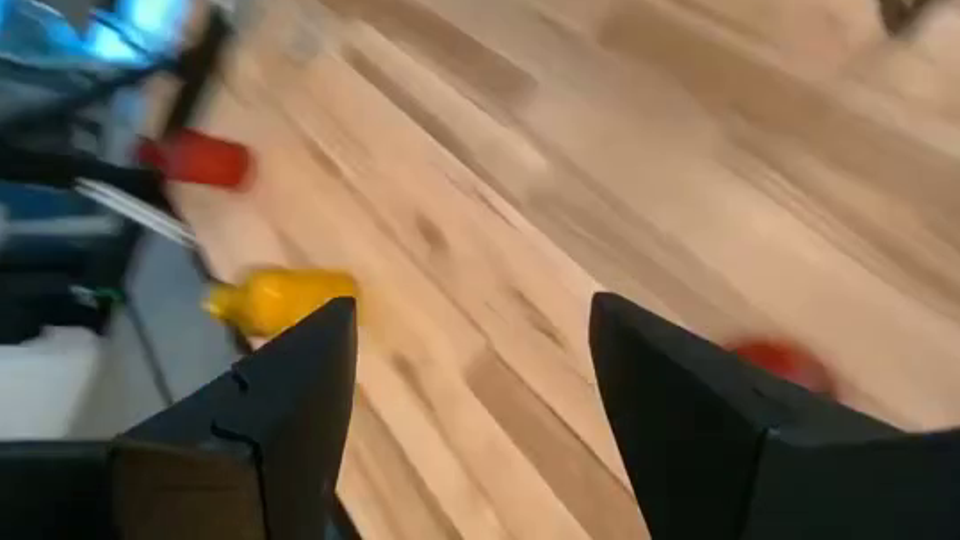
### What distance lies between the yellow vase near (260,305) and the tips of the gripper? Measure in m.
0.396 m.

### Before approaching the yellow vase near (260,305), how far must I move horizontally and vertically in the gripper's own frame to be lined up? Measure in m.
Left 0.143 m, down 0.178 m.

